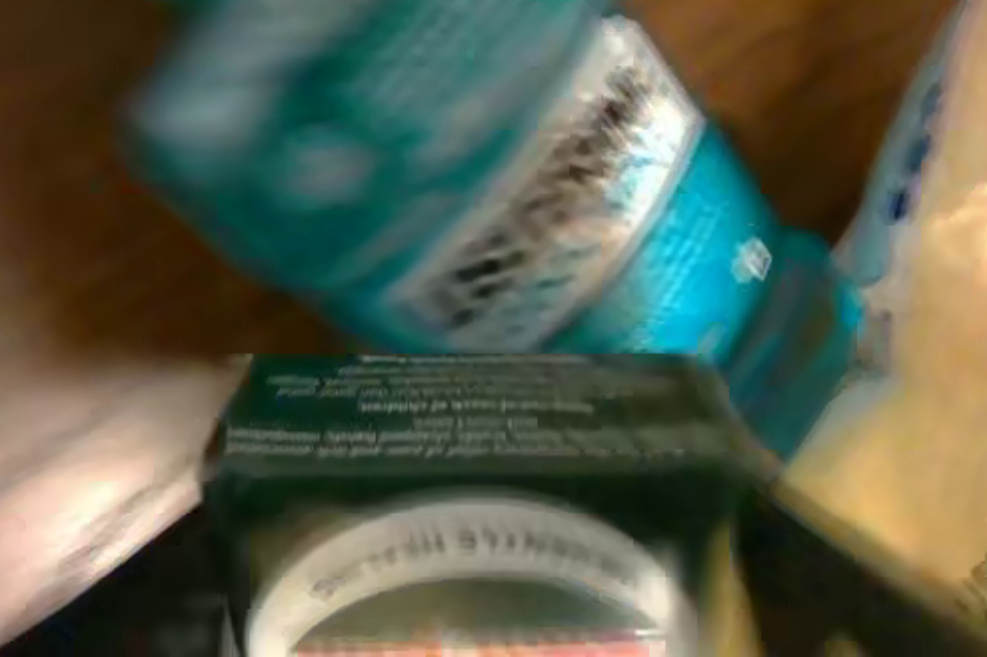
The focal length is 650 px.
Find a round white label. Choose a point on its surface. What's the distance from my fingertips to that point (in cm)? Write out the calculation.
Where the fingertips would meet: at (466, 532), depth ≈ 9.5 cm
Round white label: at (474, 536), depth ≈ 7.9 cm
Forward = object depth - fingertip depth = 7.9 - 9.5 = -1.6 cm
Right of the fingertips ≈ 0.1 cm
Down from the fingertips ≈ -0.5 cm
Total distance = sqrt(forward^2 + right^2 + down^2) = sqrt((-1.6)^2 + 0.1^2 + (-0.5)^2) = 1.7 cm
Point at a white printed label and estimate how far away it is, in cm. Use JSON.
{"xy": [558, 182], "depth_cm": 9.6}
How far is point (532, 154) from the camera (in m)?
0.093
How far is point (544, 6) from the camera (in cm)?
8.9
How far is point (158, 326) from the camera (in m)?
0.113
